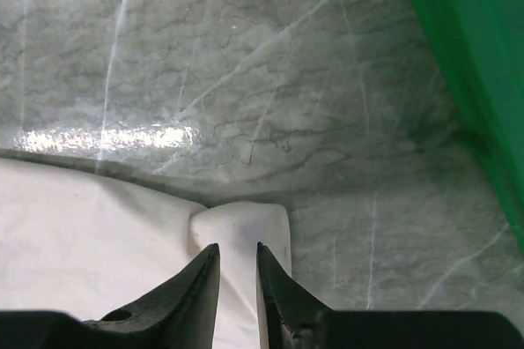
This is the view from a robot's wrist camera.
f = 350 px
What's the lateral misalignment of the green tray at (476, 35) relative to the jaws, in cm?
Lining my fingers up with the green tray at (476, 35) takes a sideways move of 6.9 centimeters right.

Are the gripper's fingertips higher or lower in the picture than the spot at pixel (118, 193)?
In the picture, the gripper's fingertips appear lower than the spot at pixel (118, 193).

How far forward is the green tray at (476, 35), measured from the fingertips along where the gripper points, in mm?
The forward offset of the green tray at (476, 35) from the gripper's fingertips along the gripper's axis is 18 millimeters.

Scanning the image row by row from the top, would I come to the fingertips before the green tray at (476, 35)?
No.

